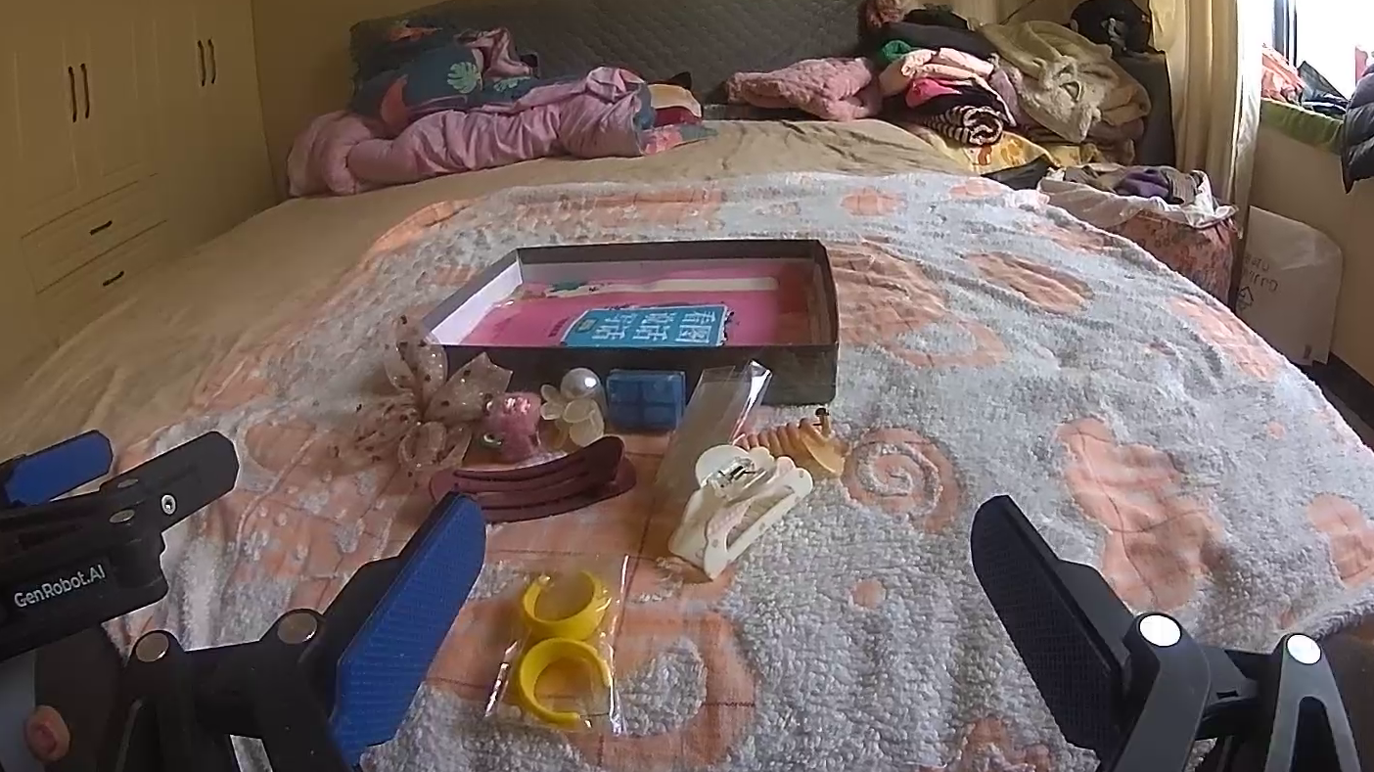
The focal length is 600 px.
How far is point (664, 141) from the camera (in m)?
1.437
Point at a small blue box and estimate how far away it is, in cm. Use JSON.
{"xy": [646, 397], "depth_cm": 33.2}
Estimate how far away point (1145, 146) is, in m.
1.488
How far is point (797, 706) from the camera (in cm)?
18.8
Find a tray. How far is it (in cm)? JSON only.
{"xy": [793, 368], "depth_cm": 35.0}
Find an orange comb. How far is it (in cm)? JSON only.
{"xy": [807, 446], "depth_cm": 30.8}
